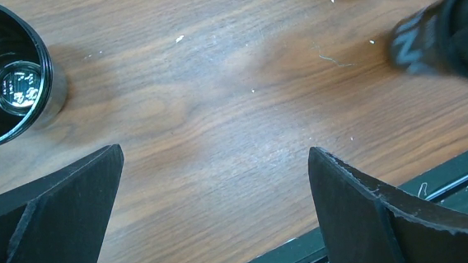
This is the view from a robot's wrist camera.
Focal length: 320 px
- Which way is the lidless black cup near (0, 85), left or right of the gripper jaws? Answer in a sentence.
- In this image, the lidless black cup near (0, 85) sits on the gripper's left.
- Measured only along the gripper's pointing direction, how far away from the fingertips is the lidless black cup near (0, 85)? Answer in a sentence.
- Ignoring sideways offset, the lidless black cup near (0, 85) is ahead of the fingertips along the tool axis by 10.1 centimetres.
